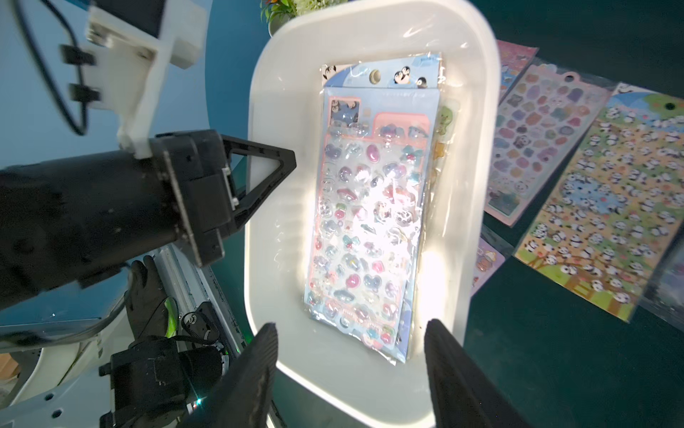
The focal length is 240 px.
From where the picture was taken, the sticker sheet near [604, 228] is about 25.0 cm away.
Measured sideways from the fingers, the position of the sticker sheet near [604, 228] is 26.8 cm right.
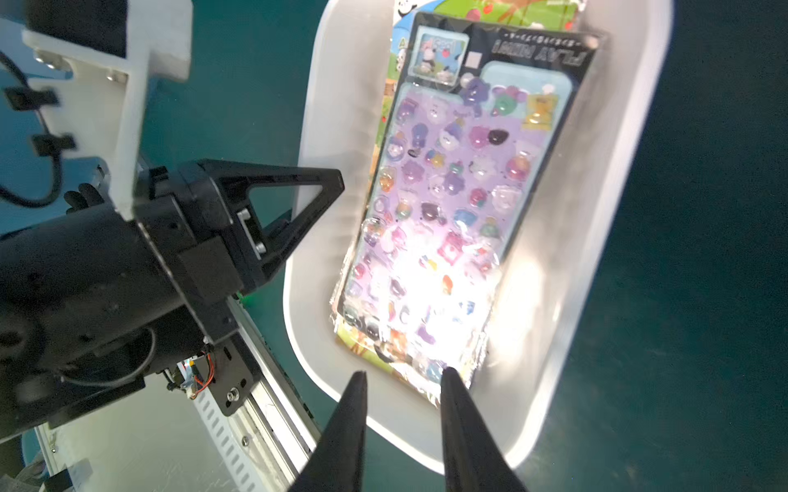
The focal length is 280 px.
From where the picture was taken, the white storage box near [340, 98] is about 18.6 cm away.
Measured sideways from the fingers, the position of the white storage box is 4.1 cm left.
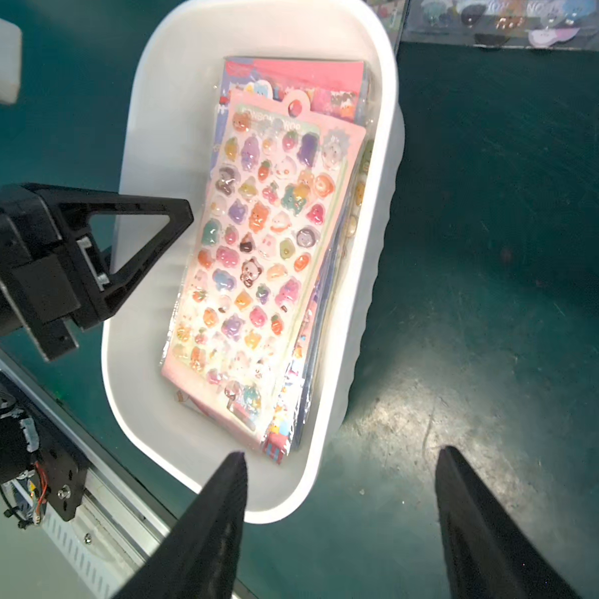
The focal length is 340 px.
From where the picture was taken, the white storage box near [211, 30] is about 19.3 cm away.
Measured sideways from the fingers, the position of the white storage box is 7.4 cm left.
